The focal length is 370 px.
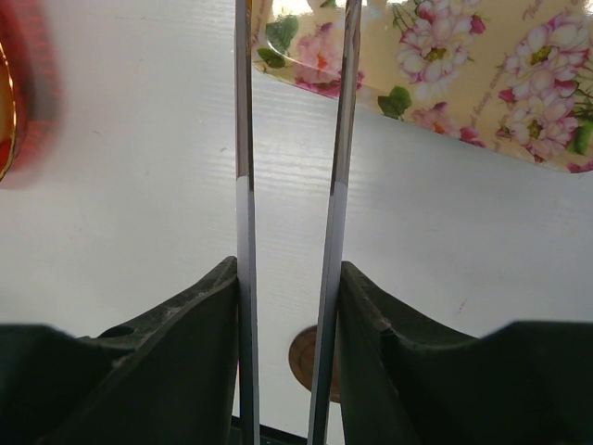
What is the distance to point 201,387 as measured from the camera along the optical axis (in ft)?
0.25

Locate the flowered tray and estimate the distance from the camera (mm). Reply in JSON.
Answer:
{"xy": [445, 66], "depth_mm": 198}

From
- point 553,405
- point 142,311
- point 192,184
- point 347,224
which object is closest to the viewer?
point 553,405

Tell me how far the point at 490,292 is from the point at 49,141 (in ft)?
1.19

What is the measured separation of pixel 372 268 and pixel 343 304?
166 mm

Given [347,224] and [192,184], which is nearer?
[347,224]

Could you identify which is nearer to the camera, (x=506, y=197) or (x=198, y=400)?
(x=198, y=400)

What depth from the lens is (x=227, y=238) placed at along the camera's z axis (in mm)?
293

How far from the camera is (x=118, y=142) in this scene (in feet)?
0.92

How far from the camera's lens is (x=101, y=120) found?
0.28 metres

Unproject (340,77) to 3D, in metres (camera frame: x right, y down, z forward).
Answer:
(0.027, -0.084, 0.214)

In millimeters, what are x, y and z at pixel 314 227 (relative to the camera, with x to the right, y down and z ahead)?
(15, 6, 267)

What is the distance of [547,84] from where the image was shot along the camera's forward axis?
0.19 metres

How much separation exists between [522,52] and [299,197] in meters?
0.15

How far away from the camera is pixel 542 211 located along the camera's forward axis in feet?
0.72

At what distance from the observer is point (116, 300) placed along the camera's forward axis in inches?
14.42

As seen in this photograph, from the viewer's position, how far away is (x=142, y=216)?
30.7 centimetres

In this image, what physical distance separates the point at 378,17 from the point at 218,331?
185 mm
